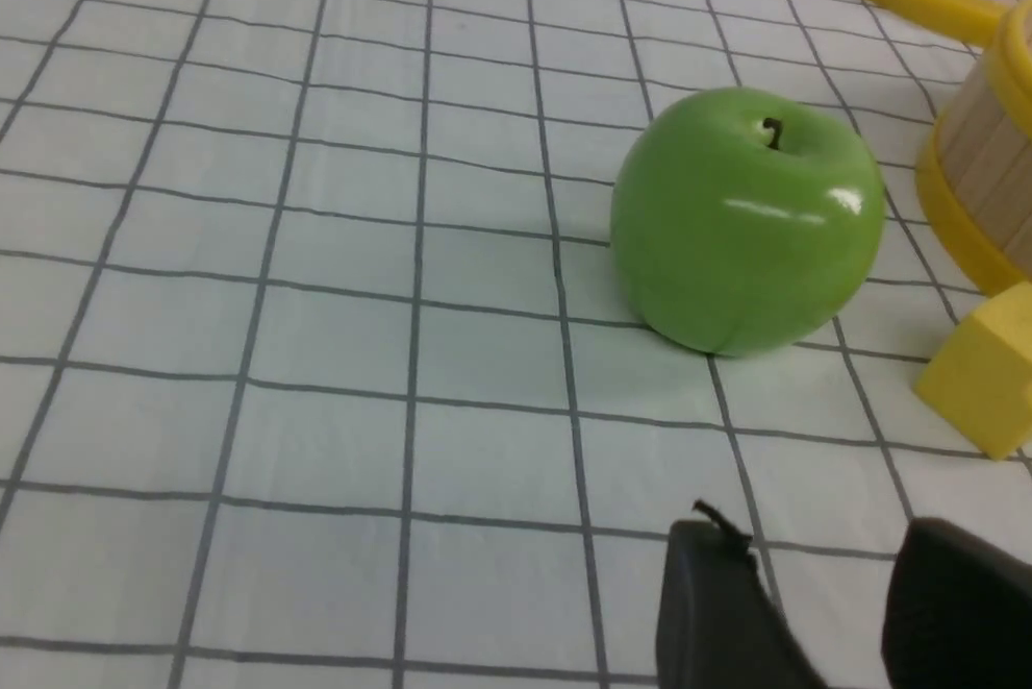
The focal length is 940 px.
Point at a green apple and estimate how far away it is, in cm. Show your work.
Location: (748, 195)
Edge pixels: (619, 175), (866, 275)
Apparent span = sqrt((866 - 619)**2 + (275 - 175)**2) = 266 px
Real span ~ 7.7 cm
Depth = focal length * real span / apparent span = 940 * 7.7 / 266 = 27.2 cm
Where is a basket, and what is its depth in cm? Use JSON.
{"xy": [1015, 153], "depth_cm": 33.8}
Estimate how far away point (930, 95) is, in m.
0.460
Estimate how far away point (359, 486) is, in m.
0.245
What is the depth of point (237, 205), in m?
0.318
